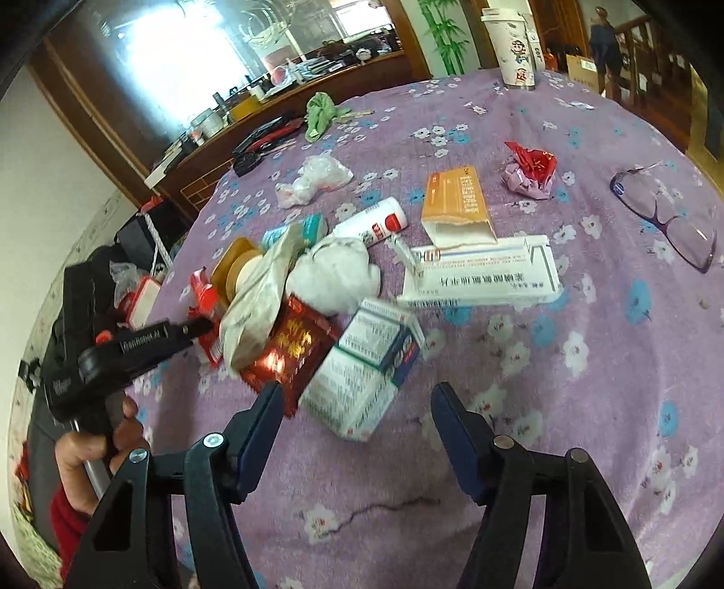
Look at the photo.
Could you work out the distance between the white-and-green medicine box at (x=367, y=367) and point (x=519, y=147)?
about 21.9 cm

Please tell me the depth of the green rag at (x=319, y=116) as seen from the camera.
about 46.7 cm

I'd like the distance from the camera to the orange box at (x=457, y=204).
about 17.9 cm

Okay, how far behind the white-and-green medicine box at (x=367, y=367) does the red cap at (x=391, y=223) sit?
about 7.5 cm

